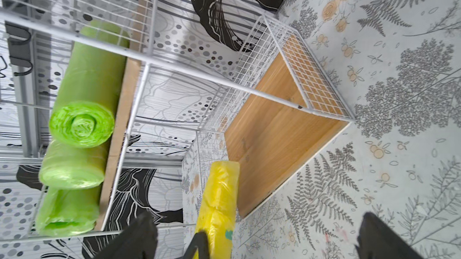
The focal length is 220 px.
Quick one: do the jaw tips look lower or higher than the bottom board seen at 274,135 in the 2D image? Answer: lower
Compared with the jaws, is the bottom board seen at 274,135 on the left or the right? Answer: right
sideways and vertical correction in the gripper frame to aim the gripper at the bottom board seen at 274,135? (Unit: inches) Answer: right by 1.1, down by 5.5
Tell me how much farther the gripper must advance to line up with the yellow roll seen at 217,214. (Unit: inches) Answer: 6.6
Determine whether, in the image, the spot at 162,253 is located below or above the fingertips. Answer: below
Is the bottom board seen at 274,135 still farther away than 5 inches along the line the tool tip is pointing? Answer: yes
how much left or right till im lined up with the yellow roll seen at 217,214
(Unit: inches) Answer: left by 2.5
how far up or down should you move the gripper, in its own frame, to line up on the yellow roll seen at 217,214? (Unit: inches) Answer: down by 8.4
